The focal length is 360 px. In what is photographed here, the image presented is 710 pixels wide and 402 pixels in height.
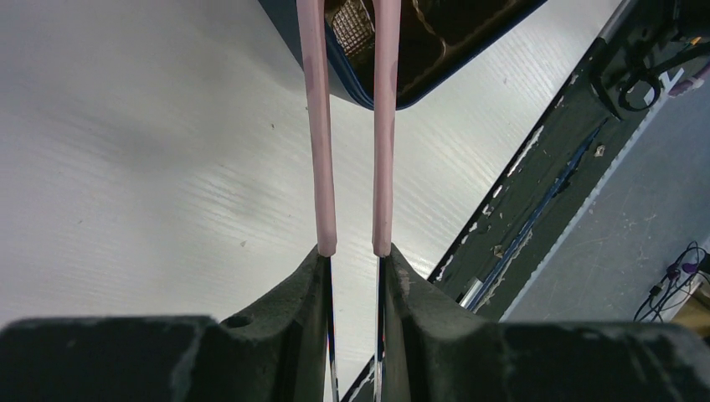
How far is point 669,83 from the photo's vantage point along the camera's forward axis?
13.29 inches

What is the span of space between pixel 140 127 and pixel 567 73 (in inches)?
11.25

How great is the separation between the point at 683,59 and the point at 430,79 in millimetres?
282

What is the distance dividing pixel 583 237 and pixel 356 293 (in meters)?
0.259

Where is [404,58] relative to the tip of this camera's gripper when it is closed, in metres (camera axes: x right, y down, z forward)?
(0.021, -0.081, 0.008)

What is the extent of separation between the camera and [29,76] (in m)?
0.139

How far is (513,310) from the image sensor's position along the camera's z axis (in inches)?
14.56

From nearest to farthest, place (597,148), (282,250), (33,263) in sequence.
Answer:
1. (33,263)
2. (282,250)
3. (597,148)

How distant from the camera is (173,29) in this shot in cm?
15.4

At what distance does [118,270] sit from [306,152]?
4.51 inches

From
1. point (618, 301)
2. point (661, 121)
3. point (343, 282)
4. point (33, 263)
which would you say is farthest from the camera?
point (618, 301)

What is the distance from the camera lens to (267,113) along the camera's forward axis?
0.186m

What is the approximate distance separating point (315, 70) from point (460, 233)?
0.220 metres

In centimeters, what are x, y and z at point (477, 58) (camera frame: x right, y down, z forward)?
(7.5, -9.2, 23.0)

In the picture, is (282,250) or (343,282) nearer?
(282,250)

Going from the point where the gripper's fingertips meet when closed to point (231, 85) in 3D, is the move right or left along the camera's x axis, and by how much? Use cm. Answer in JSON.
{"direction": "left", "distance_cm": 6.0}

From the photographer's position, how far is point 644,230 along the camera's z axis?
431 mm

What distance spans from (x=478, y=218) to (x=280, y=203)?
0.540ft

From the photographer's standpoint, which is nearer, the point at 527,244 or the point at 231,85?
the point at 231,85

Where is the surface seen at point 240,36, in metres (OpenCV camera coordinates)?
(-0.055, -0.076, 0.166)

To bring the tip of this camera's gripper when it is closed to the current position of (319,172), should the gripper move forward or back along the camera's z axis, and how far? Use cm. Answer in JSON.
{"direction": "back", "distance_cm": 3.7}

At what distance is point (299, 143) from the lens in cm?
19.9

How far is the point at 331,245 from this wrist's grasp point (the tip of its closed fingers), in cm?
2.5

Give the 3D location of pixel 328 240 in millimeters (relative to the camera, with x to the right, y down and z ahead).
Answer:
(-11, 13, 124)

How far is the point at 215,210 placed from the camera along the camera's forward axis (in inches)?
7.62

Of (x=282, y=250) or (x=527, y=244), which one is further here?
(x=527, y=244)

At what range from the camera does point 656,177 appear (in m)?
0.393
